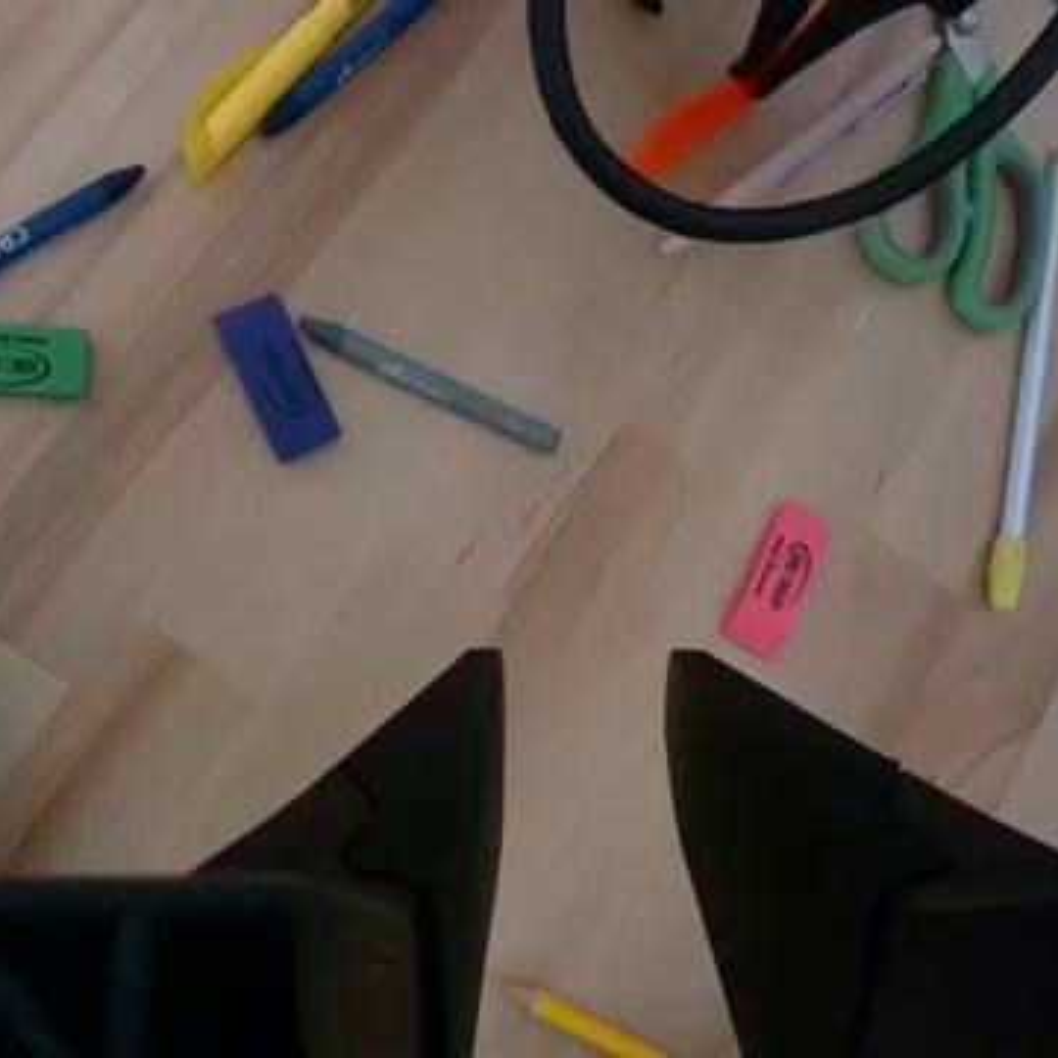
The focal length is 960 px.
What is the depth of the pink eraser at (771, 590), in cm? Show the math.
Real span ≈ 5.1 cm
Opposite edges: (746, 647), (807, 510)
Apparent span = √((807 - 746)² + (647 - 510)²) = 150 px
Distance = focal length · real span / apparent span = 960 · 5.1 / 150 = 32.6 cm
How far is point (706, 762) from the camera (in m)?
0.09
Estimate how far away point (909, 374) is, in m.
0.34
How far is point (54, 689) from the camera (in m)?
0.27
